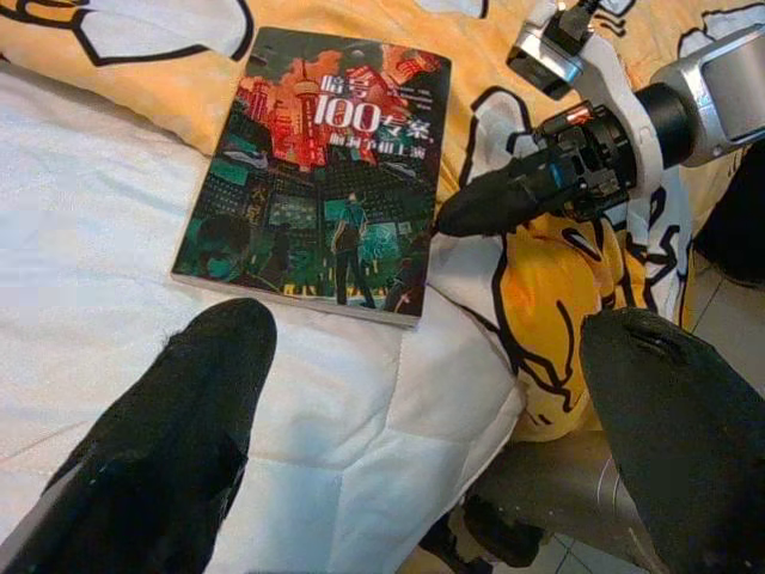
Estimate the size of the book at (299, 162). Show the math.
Real size ≈ 13.8 cm
Opposite edges: (218, 144), (435, 194)
Apparent size = √((435 - 218)² + (194 - 144)²) = 223 px
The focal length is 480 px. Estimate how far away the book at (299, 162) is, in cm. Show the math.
Distance from the camera = focal length · real size / apparent size = 480 · 13.8 / 223 = 29.7 cm
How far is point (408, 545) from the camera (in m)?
0.297
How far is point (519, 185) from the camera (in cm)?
24.9
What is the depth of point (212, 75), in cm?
30.4
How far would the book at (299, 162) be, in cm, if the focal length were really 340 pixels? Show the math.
Distance from the camera = focal length · real size / apparent size = 340 · 13.8 / 223 = 21.0 cm
